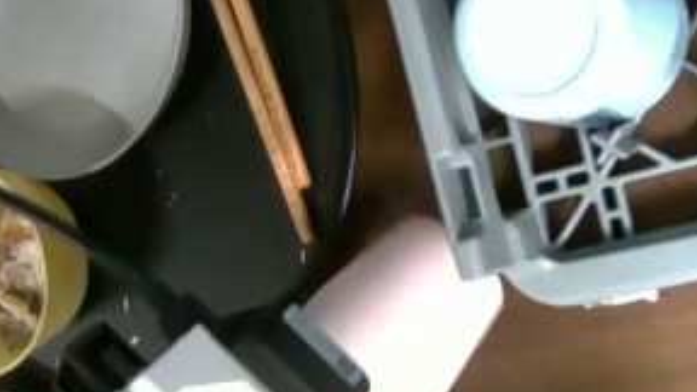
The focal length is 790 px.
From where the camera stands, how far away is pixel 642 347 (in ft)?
1.14

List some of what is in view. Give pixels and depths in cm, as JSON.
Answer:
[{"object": "light blue cup", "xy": [572, 27], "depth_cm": 23.7}, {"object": "pink cup", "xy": [410, 330], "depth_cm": 30.5}]

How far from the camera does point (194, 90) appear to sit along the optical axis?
42.1 cm

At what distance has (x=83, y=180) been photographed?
0.46 m

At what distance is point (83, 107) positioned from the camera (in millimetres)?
447

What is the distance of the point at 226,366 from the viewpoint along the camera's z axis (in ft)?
0.72

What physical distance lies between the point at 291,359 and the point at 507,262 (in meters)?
0.09

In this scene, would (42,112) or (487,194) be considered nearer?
(487,194)

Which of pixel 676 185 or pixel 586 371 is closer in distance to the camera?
pixel 676 185

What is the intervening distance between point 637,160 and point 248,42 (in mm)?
193

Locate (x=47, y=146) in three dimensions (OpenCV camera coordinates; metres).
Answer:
(-0.170, -0.028, 0.456)

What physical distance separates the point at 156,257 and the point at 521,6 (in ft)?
0.90

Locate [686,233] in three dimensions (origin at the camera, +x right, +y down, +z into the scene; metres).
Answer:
(0.136, 0.015, 0.306)

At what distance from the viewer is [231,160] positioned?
0.42 m

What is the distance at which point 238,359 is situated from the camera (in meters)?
0.22

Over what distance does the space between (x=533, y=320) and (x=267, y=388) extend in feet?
0.60

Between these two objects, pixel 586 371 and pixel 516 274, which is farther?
pixel 586 371

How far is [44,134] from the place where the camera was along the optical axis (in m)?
0.46
